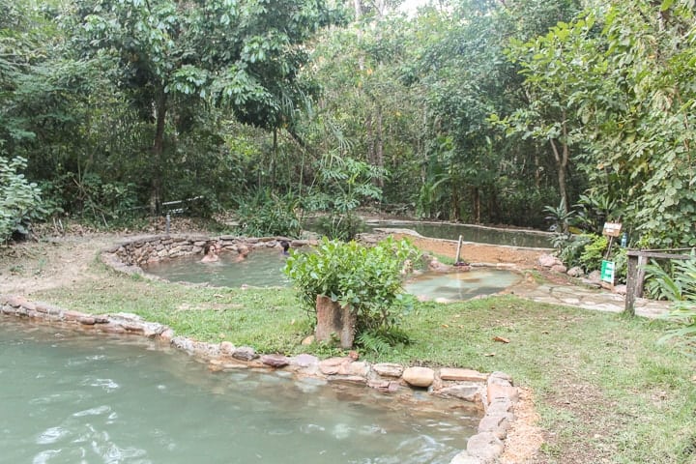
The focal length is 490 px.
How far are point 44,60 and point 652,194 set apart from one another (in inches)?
478

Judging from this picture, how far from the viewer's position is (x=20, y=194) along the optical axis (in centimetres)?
769

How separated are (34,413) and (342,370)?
221cm

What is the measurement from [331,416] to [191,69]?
29.0 ft

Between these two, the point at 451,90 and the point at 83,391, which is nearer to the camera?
the point at 83,391

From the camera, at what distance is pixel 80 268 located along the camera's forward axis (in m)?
7.39

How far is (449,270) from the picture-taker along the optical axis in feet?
27.3

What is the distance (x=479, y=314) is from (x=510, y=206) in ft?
33.8

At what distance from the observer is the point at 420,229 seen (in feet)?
46.5

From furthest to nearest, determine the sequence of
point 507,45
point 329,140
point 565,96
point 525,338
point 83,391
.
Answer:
point 329,140 → point 507,45 → point 565,96 → point 525,338 → point 83,391

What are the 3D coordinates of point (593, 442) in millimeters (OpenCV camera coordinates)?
(1356, 1164, 2689)

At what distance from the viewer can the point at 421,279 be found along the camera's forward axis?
761cm

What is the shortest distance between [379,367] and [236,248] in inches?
290

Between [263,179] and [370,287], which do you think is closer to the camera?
[370,287]

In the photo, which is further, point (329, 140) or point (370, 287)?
point (329, 140)

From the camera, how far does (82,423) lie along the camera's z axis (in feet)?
10.6

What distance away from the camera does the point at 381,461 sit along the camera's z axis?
9.30ft

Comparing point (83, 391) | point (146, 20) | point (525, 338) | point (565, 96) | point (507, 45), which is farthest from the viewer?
point (507, 45)

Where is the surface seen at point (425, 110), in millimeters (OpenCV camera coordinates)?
(2595, -4045, 16203)

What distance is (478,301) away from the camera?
19.1ft

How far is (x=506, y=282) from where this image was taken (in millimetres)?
7258

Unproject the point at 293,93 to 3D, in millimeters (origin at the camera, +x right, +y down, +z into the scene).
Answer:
(-1343, -3410, 11945)

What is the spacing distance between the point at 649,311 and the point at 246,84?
8.13 metres
